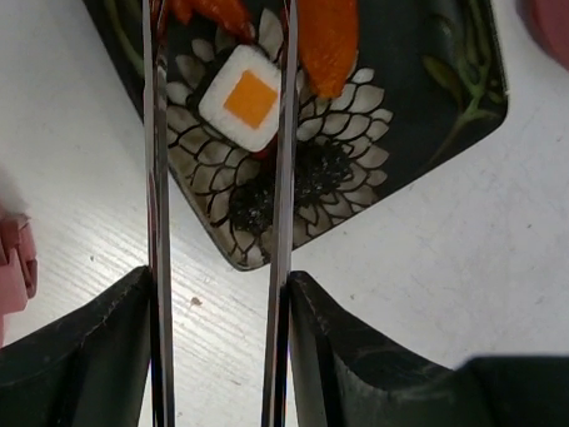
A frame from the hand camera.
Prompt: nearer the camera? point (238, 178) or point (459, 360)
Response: Point (238, 178)

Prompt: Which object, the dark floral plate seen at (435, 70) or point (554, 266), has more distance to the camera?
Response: Point (554, 266)

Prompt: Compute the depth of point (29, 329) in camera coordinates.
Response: 256mm

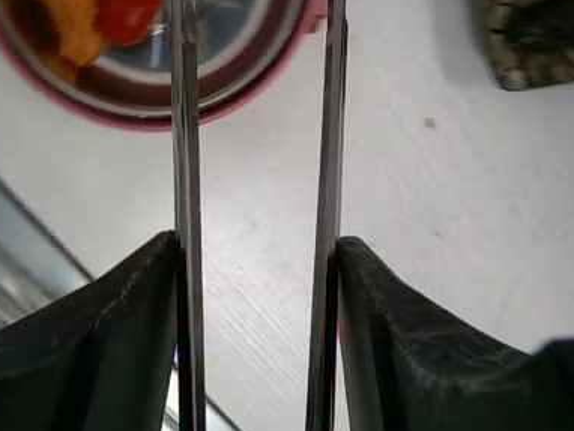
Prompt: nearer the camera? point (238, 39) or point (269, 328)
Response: Point (238, 39)

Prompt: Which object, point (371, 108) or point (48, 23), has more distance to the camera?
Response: Point (371, 108)

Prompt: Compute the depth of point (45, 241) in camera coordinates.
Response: 341mm

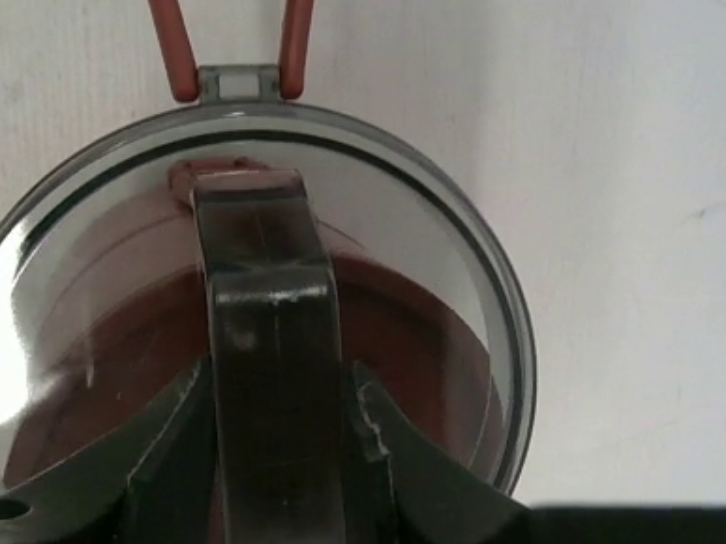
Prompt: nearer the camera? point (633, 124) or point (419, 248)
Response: Point (419, 248)

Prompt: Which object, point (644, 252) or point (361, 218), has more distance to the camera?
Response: Point (644, 252)

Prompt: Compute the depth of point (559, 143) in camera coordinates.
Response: 361mm

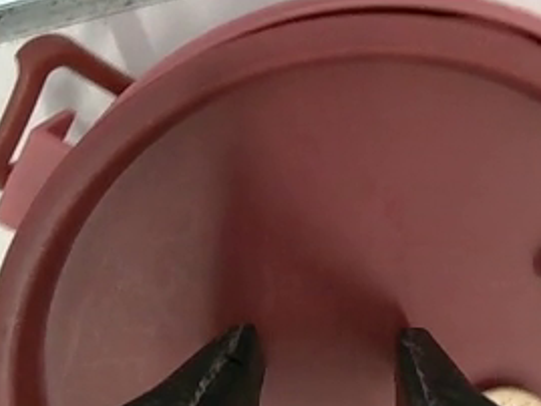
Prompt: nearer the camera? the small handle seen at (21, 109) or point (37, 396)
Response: Point (37, 396)

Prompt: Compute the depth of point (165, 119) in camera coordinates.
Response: 139mm

